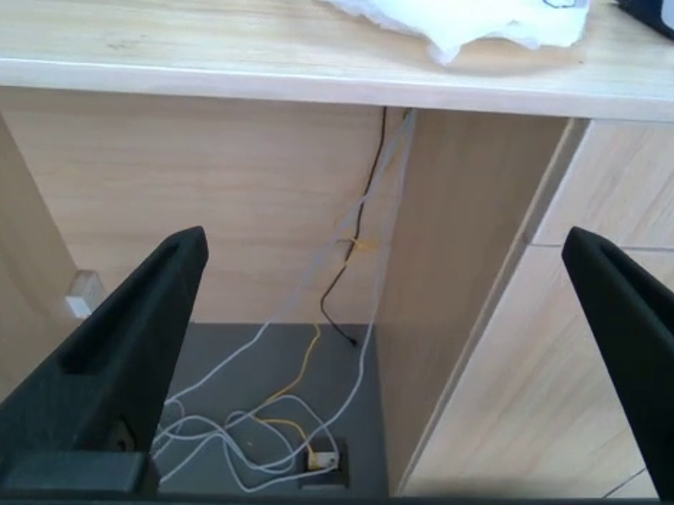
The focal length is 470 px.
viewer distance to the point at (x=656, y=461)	0.091 m
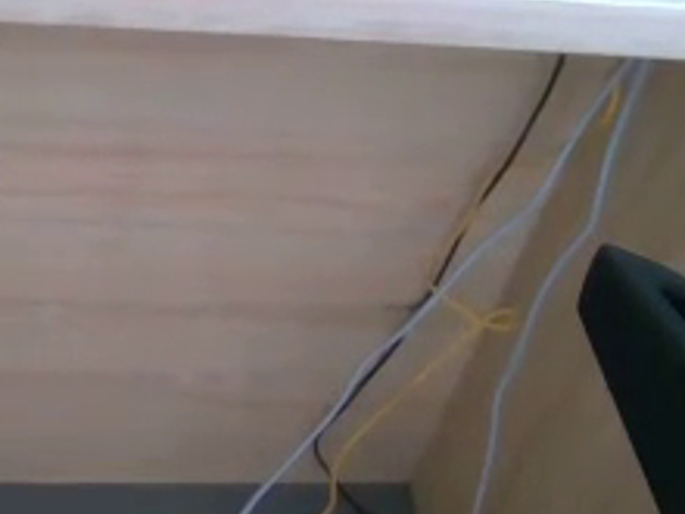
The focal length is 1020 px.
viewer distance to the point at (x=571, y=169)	1.026 m
